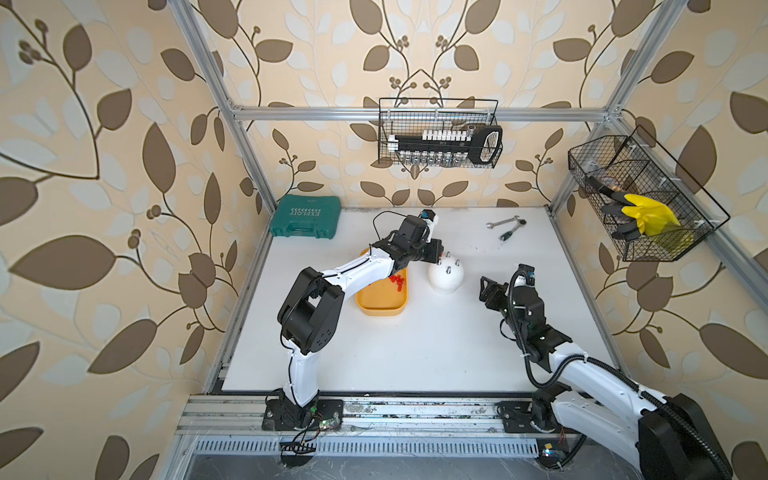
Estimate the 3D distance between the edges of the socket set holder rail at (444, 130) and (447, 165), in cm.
10.8
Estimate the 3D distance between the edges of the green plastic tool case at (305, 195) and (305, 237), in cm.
20.1
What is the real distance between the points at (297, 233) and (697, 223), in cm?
112.7
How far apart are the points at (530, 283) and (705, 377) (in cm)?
39.7
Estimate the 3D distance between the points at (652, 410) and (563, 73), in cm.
85.2
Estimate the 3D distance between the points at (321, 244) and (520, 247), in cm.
75.3
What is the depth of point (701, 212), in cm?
64.0
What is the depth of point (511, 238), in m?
1.131
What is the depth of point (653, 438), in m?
0.408
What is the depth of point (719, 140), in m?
0.638
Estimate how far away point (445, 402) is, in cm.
78.0
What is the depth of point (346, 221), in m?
1.188
